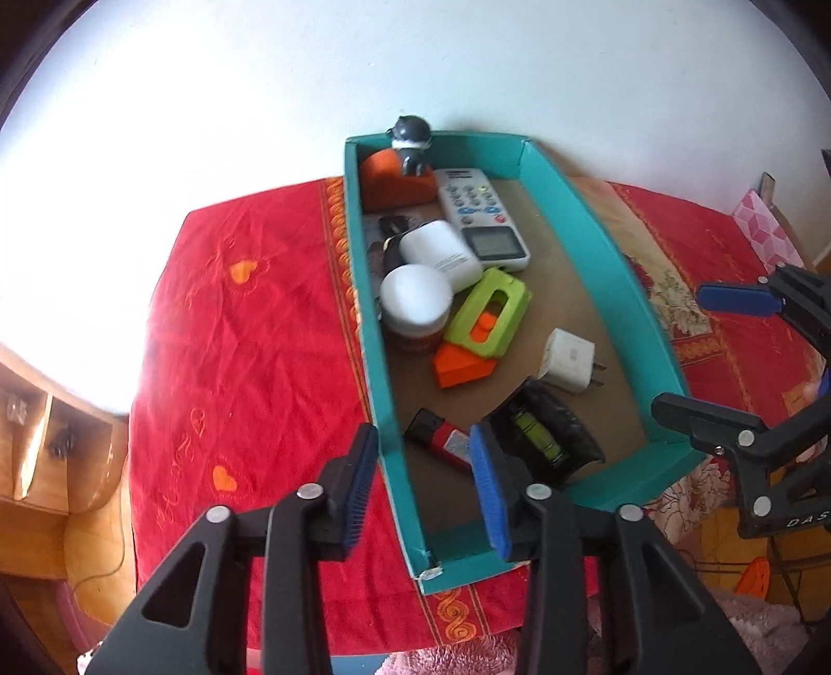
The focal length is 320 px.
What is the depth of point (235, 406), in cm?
18.4
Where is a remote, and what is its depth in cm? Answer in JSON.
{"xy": [481, 221], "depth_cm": 24.4}
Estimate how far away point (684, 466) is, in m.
0.126
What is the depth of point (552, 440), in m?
0.174
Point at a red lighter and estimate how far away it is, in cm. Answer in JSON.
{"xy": [442, 439], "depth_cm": 17.2}
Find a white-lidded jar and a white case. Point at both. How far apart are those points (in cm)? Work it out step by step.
White-lidded jar: pixel (416, 301), depth ~ 17.0 cm
White case: pixel (442, 255), depth ~ 20.6 cm
Offset across the image ~ 4.0 cm
Depth offset = 20.6 - 17.0 = 3.6 cm
Straight-line distance = sqrt(offset across the image**2 + depth offset**2) = sqrt(4.0**2 + 3.6**2) = 5.4 cm
